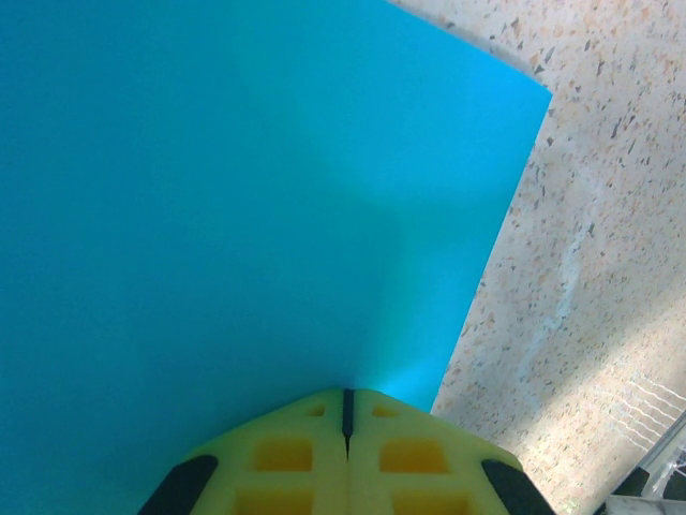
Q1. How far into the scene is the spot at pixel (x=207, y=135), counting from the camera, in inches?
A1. About 2.1 in.

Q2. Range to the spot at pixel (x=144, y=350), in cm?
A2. The spot at pixel (x=144, y=350) sits about 6.0 cm away.

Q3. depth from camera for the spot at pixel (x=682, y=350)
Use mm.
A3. 314 mm.

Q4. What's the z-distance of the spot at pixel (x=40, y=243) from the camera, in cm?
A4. Estimated at 4.7 cm.

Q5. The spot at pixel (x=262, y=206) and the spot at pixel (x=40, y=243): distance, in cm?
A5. About 2.8 cm apart.

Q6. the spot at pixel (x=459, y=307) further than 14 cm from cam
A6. no

